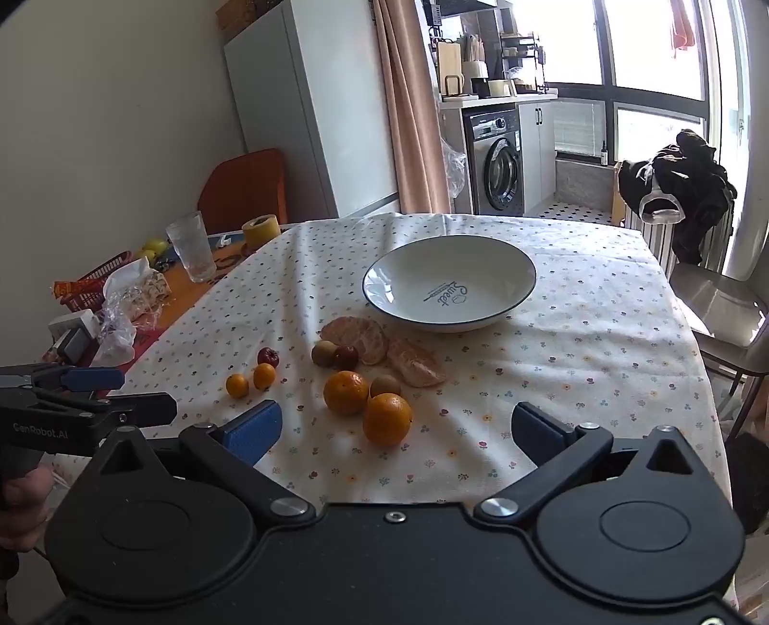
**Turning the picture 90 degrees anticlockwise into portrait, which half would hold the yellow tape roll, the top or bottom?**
bottom

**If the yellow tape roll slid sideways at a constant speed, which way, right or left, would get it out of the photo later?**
right

